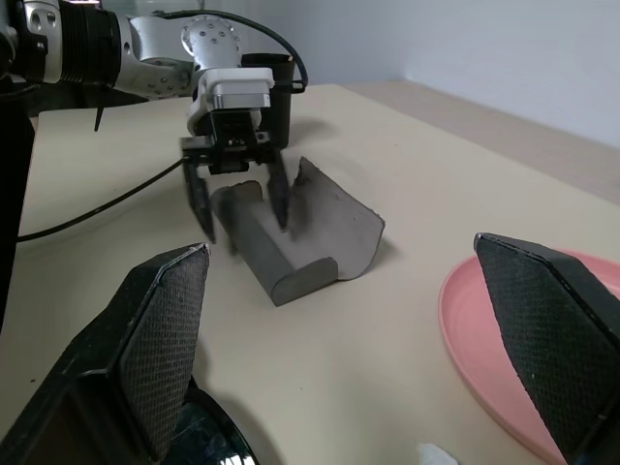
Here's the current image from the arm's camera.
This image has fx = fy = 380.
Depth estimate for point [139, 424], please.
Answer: 62 mm
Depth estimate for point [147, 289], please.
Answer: 69 mm
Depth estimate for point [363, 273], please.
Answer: 312 mm
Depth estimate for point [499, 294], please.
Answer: 89 mm
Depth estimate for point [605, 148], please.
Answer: 570 mm
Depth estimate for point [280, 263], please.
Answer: 287 mm
